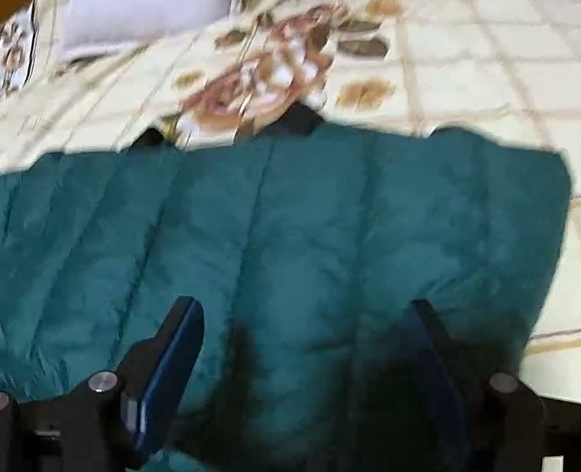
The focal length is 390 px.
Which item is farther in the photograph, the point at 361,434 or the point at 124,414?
the point at 361,434

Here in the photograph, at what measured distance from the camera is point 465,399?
73 millimetres

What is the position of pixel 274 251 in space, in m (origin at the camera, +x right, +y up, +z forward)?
(-0.008, -0.008, 0.193)

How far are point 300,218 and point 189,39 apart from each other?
1.556 ft

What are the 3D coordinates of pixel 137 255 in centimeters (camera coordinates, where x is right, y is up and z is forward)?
(-8.6, -1.2, 20.8)

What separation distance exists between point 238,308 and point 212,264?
0.098ft

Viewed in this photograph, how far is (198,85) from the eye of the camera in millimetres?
425

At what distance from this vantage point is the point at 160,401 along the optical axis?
0.262ft

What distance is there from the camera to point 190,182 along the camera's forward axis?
234 millimetres

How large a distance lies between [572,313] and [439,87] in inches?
9.08

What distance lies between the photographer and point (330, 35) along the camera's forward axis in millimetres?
423

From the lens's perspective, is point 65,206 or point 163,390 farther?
point 65,206

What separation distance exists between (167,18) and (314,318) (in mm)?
619

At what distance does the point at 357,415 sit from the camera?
0.449ft

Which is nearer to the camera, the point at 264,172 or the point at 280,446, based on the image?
the point at 280,446

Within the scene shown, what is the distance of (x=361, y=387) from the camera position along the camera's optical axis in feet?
0.469

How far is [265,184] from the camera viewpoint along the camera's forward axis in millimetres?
217
